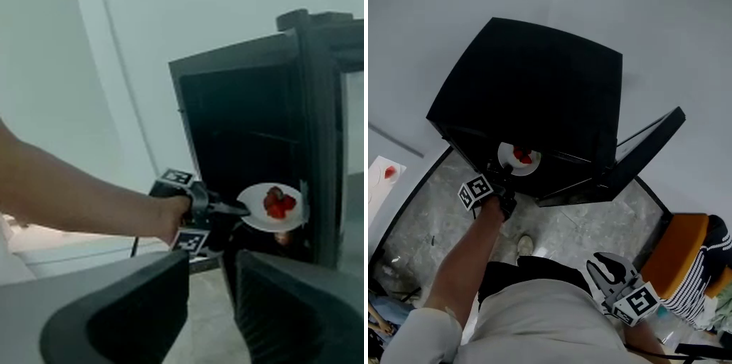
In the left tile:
How far off is the point at (212, 32) from the plate at (273, 202) in inches? No need to be exact.
Answer: Approximately 27 inches.
How much extra distance from the camera does the point at (173, 46) have compared with the plate at (273, 202) in inches? No need to be exact.
Answer: My estimate is 14 inches.
depth from camera for the point at (212, 32)
I need it in inches. No need to be exact.
Answer: The point at (212, 32) sits about 31 inches away.
What's the length of the vector from the point at (173, 46) to the point at (126, 205) in inches? No need to be exact.
Answer: I get 28 inches.
